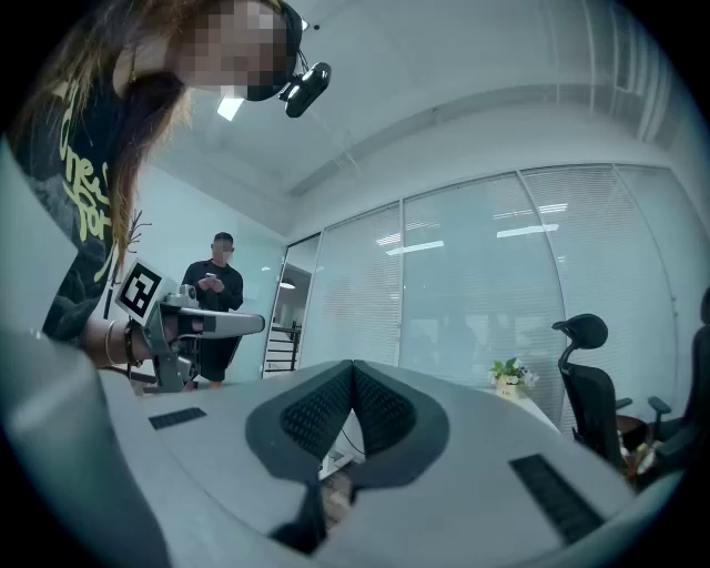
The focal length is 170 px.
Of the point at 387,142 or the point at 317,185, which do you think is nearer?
the point at 387,142

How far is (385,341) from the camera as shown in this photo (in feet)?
3.970

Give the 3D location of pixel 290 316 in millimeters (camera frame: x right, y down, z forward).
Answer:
(-959, 513, 2278)

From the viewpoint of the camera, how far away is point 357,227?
1.779 m

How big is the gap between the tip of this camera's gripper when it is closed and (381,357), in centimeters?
121.2

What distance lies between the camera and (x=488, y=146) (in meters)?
1.089

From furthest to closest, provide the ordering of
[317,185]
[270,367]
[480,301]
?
[317,185]
[270,367]
[480,301]

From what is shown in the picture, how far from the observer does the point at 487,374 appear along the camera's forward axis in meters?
0.769

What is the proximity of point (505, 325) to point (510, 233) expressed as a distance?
0.625 m

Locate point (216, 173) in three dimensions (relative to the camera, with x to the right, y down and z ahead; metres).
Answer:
(-2.185, -1.677, 1.883)

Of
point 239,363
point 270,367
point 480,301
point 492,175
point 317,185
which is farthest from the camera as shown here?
point 317,185

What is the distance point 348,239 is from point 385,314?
947 millimetres

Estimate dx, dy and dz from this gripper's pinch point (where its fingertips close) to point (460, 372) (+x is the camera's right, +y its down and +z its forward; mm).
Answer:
(649, 512, 757)

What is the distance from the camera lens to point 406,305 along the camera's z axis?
1.211 m

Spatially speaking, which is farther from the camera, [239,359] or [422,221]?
[239,359]

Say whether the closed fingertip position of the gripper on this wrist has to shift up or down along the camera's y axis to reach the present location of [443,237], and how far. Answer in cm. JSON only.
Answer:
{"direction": "up", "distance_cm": 38.5}

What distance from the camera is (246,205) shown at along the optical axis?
2.256 m

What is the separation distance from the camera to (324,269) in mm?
1886

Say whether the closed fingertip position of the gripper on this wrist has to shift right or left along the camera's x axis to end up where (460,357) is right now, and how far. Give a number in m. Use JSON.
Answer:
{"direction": "right", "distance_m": 0.653}

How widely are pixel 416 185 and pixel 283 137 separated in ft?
6.706

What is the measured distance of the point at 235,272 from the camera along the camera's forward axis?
1.332 m

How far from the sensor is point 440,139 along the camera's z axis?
144.5 centimetres

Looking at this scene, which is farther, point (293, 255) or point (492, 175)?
point (293, 255)

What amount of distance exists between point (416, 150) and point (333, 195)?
1271mm

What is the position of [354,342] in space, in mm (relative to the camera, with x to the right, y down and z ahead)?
(-22, 515, 1357)

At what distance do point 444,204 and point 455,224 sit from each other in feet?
0.763

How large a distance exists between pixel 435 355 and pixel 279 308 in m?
2.205
